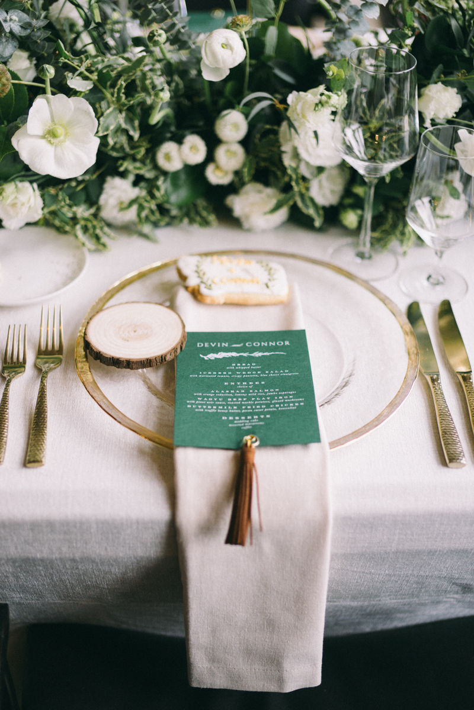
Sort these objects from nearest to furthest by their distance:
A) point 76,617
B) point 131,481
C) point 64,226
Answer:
1. point 131,481
2. point 76,617
3. point 64,226

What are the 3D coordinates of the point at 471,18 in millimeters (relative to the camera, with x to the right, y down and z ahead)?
(374, -537, 779)

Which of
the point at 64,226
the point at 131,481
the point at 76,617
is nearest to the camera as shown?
the point at 131,481

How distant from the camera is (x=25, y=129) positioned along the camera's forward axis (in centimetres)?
69

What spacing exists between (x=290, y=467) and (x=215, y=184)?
2.12 ft

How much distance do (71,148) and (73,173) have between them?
3 centimetres

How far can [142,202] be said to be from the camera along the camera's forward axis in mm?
931

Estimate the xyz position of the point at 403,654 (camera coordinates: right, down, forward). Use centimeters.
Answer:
(22, 39, 64)

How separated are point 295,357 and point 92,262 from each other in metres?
0.45

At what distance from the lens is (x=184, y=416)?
0.58m

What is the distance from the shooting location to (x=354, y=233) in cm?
99

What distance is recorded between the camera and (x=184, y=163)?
3.04 feet

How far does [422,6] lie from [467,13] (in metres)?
0.07

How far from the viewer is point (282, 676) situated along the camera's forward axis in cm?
56

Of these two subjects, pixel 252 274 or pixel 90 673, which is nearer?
pixel 90 673

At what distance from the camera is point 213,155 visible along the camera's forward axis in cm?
94

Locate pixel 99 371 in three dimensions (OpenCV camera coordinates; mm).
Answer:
(-187, 22, 666)

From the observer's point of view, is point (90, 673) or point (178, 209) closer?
point (90, 673)

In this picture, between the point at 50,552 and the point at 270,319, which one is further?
the point at 270,319

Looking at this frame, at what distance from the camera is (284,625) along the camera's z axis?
54 cm

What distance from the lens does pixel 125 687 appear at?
1.99 ft

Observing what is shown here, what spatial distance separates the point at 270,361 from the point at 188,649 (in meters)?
0.36

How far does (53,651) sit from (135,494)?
28 centimetres
